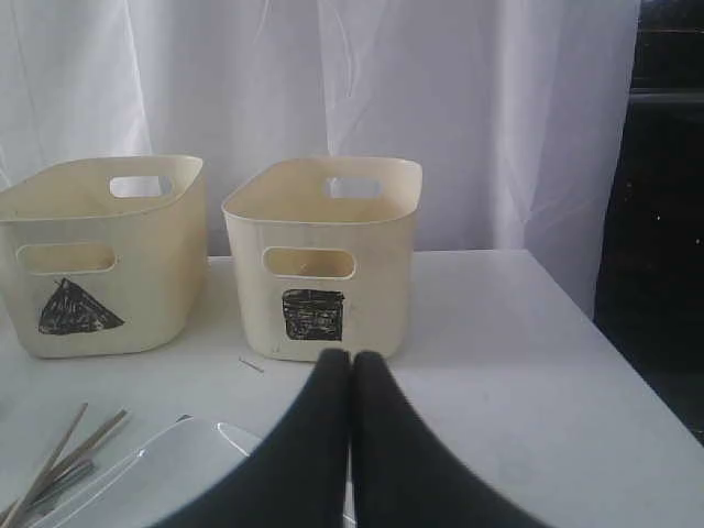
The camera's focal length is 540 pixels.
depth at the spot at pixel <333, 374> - 4.0 inches
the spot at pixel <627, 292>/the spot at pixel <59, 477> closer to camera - The spot at pixel <59, 477>
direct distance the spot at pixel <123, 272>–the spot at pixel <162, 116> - 11.5 inches
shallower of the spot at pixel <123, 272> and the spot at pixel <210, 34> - The spot at pixel <123, 272>
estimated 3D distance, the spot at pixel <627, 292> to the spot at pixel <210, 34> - 59.1 inches
